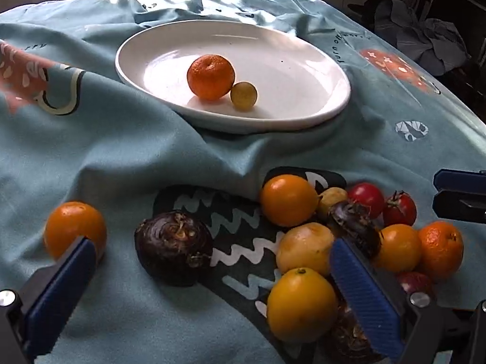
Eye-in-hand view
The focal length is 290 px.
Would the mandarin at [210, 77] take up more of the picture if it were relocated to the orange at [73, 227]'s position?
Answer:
yes
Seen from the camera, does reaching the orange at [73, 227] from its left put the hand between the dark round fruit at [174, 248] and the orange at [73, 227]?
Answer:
no
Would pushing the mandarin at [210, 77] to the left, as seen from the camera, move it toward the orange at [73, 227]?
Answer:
yes
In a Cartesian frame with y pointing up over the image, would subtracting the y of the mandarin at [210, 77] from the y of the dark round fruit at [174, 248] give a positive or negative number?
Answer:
negative
